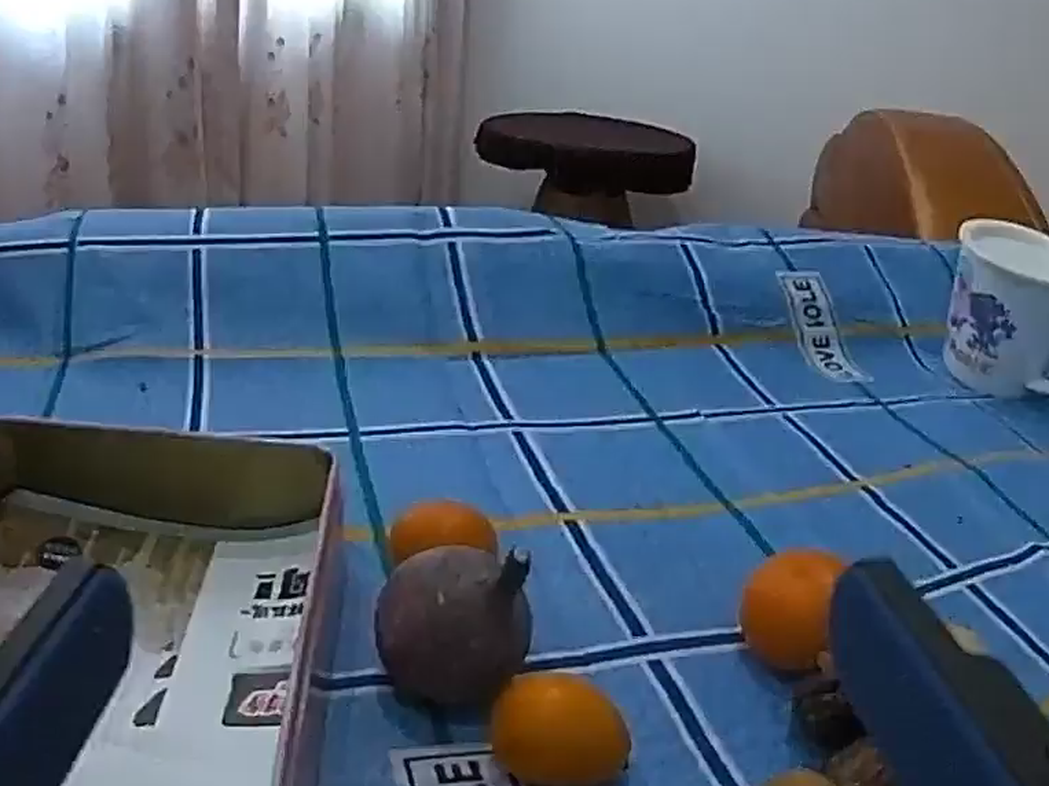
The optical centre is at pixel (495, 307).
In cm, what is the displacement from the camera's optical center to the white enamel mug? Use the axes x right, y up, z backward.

35.0, -0.4, -46.3

